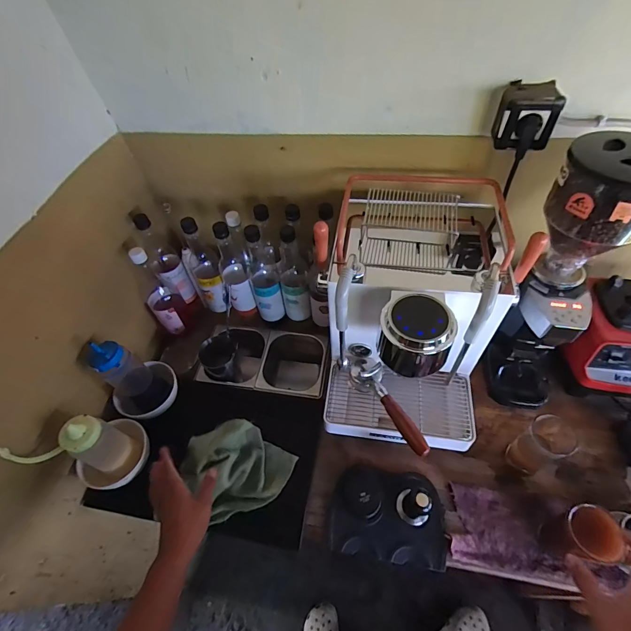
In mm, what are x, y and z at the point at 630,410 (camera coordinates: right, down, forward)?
(648, 196, 714)

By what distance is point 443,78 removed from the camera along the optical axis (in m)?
0.559

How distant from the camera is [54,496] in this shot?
23.42 inches

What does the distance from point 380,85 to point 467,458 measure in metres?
0.702

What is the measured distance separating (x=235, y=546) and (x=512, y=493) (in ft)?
3.174

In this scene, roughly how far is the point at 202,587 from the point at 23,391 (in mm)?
993

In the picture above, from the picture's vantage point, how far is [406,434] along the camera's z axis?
612 millimetres

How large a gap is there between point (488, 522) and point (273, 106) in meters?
0.827

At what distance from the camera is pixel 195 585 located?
1.152 m

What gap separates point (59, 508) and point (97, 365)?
0.867 ft

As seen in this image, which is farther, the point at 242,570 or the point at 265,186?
the point at 242,570

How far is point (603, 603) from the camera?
37.1 cm

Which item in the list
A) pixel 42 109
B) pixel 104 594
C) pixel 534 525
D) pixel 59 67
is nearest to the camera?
pixel 42 109

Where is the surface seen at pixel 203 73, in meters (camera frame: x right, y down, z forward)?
(-0.192, -0.415, 0.594)

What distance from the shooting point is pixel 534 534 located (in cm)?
59.9

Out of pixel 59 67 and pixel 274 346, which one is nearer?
pixel 59 67

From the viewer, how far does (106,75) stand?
2.151ft

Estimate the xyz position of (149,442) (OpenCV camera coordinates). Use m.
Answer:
(-0.320, 0.244, 0.669)

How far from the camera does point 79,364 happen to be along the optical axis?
2.121 feet

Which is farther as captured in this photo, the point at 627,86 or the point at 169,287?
the point at 169,287

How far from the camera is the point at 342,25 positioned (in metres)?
0.521

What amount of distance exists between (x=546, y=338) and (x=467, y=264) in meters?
0.222

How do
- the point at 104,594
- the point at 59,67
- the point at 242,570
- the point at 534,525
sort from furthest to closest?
the point at 242,570 > the point at 104,594 > the point at 534,525 > the point at 59,67
